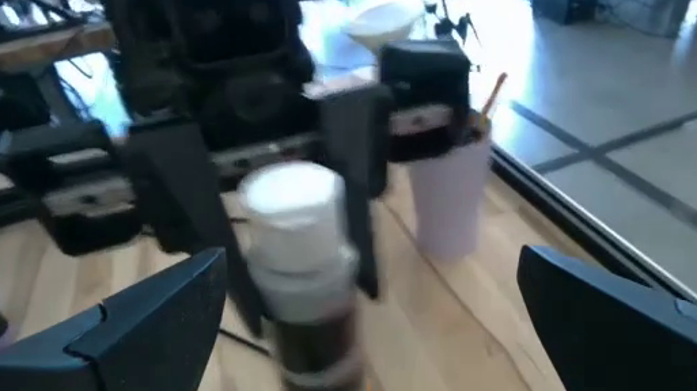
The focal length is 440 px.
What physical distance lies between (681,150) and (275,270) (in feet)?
7.389

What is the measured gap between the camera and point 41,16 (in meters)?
1.458

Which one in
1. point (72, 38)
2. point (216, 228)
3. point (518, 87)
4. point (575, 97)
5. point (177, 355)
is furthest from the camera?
point (518, 87)

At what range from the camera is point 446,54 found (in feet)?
0.594

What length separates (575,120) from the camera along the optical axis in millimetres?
2161

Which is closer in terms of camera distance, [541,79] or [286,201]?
[286,201]

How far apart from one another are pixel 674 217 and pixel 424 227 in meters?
1.573

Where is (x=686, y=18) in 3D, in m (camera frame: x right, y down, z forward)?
(2.202, -1.153, 2.863)

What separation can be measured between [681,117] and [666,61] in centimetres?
64.7

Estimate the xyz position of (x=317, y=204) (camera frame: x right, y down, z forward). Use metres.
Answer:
(-0.008, 0.002, 0.116)

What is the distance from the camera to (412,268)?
1.416 ft

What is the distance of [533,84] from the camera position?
2.523m

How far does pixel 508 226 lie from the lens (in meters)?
0.458

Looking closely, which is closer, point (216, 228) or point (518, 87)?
point (216, 228)

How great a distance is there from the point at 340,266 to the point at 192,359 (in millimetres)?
51

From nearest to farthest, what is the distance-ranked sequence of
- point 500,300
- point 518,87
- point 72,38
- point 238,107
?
point 238,107, point 500,300, point 72,38, point 518,87

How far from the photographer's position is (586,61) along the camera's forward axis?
104.22 inches

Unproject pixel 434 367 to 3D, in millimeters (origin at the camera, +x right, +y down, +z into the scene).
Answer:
(67, 135, 347)

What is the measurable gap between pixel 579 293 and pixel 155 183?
0.454 ft

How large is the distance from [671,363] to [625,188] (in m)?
1.964

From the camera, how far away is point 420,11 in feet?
1.668

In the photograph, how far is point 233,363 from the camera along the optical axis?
1.225ft

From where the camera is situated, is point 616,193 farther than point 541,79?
No
